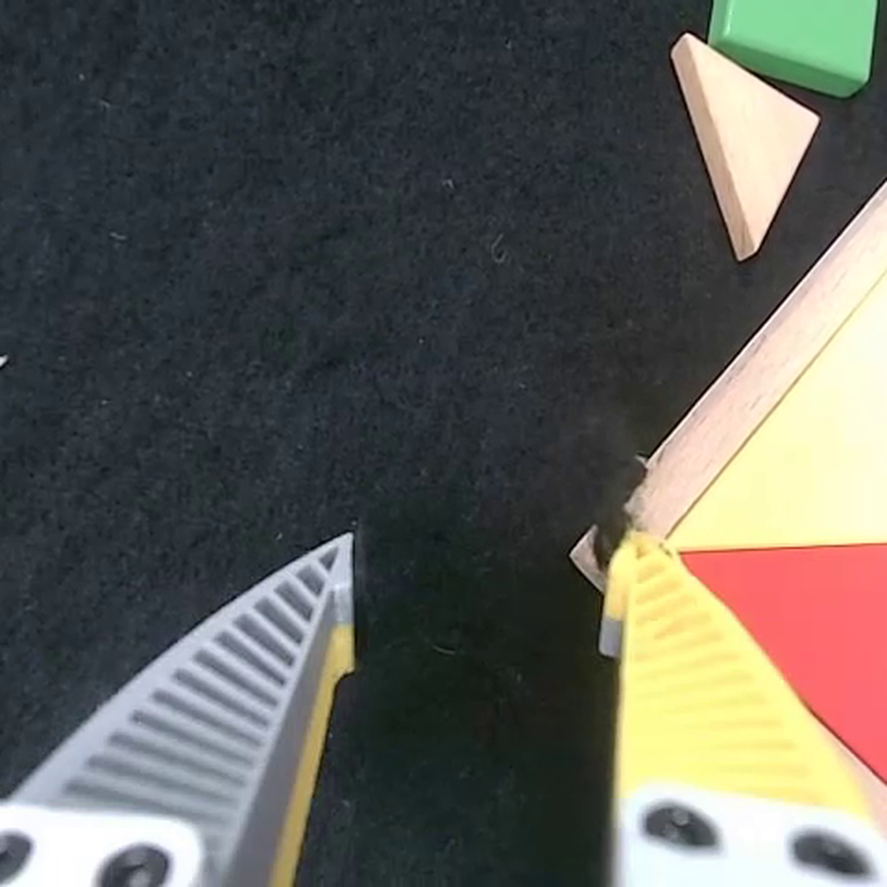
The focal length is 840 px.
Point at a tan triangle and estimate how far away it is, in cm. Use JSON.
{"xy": [754, 133], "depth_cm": 17.8}
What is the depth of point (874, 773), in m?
0.164
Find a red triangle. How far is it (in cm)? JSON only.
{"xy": [865, 627], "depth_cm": 16.7}
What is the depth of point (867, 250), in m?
0.179
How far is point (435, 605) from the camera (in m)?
0.158
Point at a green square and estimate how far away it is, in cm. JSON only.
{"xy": [812, 45], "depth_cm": 18.2}
